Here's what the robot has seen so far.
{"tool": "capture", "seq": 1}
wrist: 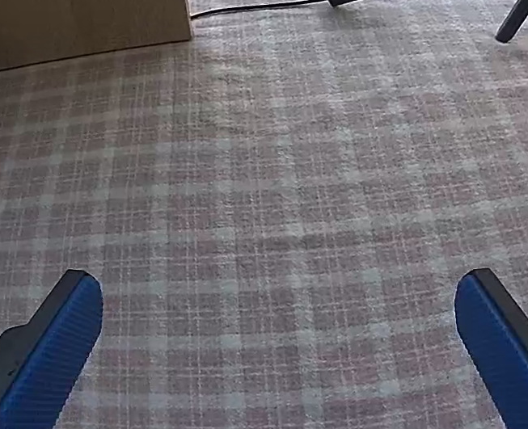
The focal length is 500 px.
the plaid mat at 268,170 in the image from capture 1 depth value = 14.9 inches
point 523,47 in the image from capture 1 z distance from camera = 16.7 inches
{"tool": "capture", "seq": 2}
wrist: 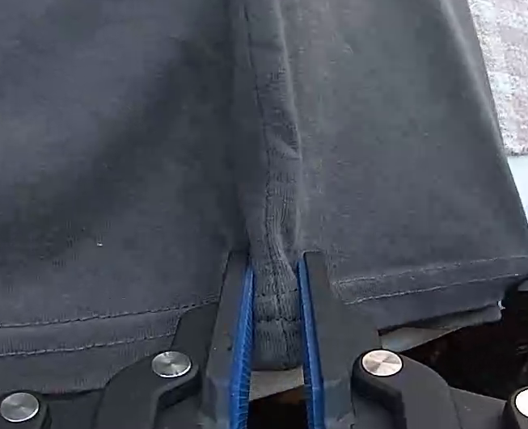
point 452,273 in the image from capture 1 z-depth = 12.8 inches
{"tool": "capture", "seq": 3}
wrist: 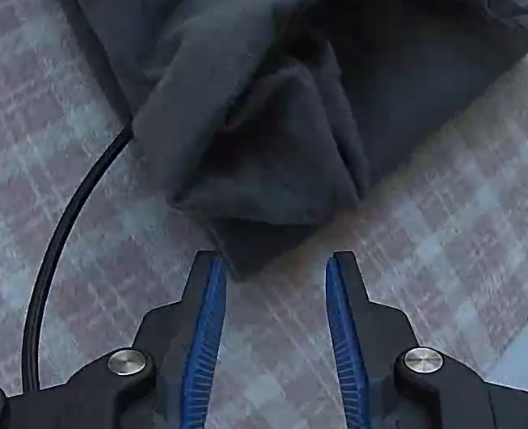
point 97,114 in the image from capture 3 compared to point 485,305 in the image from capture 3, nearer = point 97,114 in the image from capture 3
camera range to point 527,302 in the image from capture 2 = 6.6 inches
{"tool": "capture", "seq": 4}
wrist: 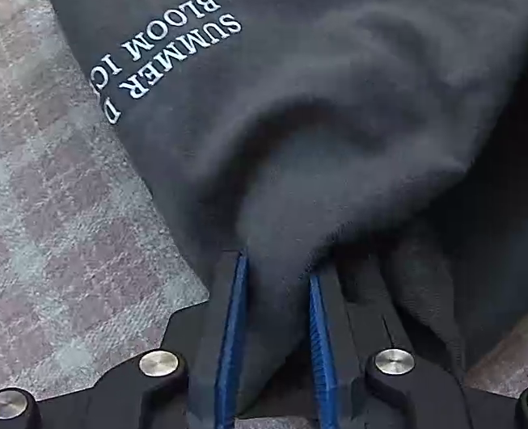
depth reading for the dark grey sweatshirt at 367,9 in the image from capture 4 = 5.5 inches
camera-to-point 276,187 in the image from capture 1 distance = 14.6 inches
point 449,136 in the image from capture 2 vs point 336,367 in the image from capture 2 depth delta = 3.0 inches
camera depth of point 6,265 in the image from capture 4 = 6.7 inches
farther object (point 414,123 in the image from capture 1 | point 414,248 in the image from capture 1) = point 414,123 in the image from capture 1
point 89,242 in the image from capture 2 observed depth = 4.4 inches
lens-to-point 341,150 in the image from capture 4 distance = 5.0 inches
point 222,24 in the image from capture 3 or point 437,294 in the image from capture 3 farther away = point 437,294 in the image from capture 3
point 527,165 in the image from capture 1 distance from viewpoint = 14.2 inches
